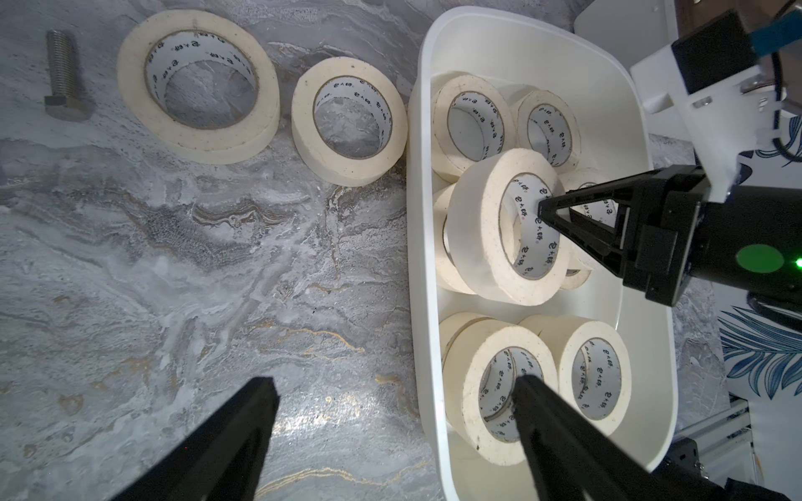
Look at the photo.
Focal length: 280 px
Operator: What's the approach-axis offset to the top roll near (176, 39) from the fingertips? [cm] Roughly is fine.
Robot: Close to 21 centimetres.
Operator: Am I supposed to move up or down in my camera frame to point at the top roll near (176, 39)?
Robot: Go up to aim at the top roll near (176, 39).
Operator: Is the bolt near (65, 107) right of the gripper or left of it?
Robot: Going by the photo, left.
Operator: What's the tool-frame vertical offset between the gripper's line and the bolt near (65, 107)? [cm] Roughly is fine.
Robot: The bolt near (65, 107) is 7 centimetres up.
